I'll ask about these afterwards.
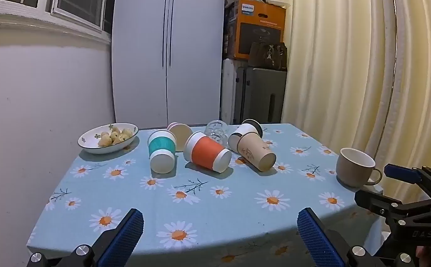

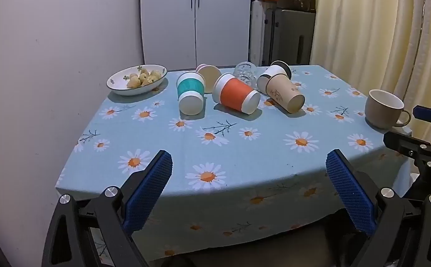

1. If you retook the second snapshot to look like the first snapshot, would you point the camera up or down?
up
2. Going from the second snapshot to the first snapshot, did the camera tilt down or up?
up
